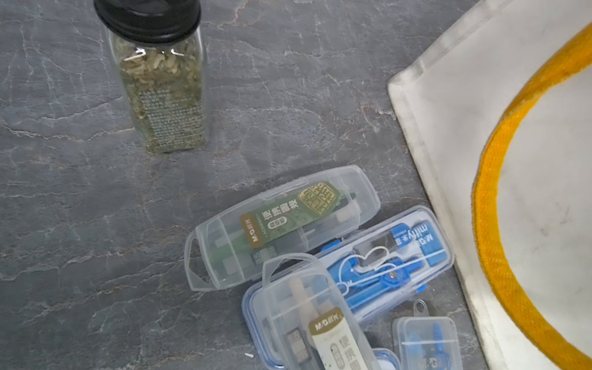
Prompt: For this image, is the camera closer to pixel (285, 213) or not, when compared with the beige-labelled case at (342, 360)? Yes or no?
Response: no

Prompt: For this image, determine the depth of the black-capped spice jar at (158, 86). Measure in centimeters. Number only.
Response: 15.9

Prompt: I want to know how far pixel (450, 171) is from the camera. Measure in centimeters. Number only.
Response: 25.5

